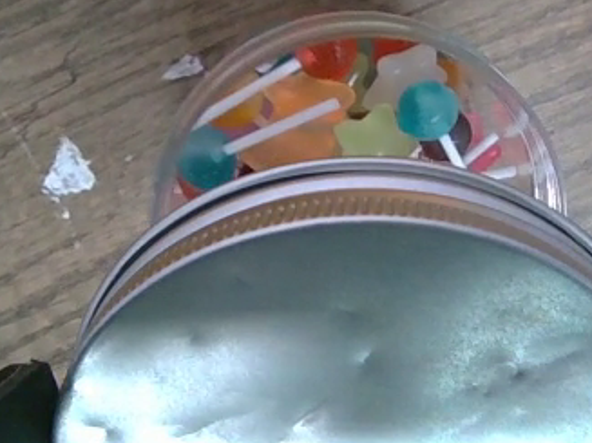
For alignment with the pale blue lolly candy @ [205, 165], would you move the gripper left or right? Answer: left
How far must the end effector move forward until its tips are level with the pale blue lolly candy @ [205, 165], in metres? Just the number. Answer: 0.069
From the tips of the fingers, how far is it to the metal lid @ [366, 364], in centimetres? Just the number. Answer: 1.3
